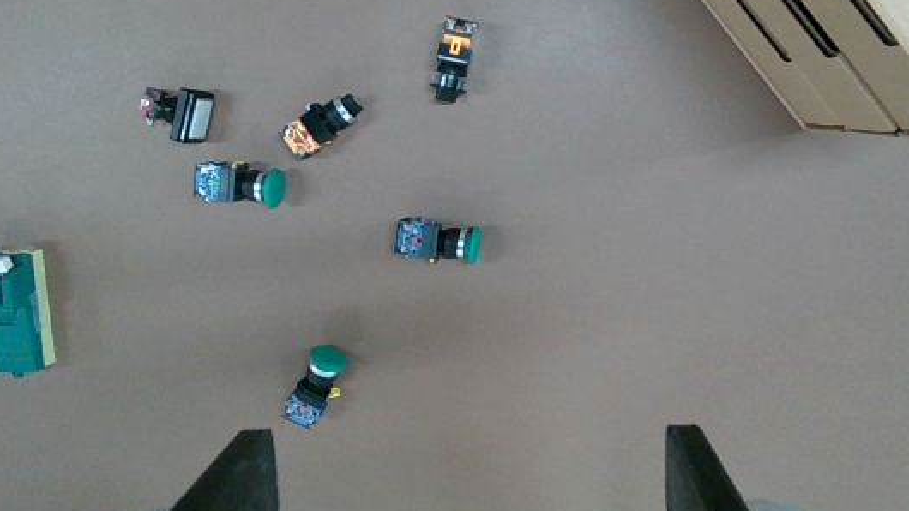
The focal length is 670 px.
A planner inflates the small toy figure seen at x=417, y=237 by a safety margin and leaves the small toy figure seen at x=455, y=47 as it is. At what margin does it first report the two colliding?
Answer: 11.1 cm
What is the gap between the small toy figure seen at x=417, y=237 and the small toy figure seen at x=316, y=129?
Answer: 10.0 cm
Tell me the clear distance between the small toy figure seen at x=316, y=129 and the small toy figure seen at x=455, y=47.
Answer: 6.9 cm
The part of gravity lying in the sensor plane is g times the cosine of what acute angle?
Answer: 76 degrees
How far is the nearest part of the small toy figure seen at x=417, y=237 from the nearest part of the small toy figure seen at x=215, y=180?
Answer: 11.3 cm
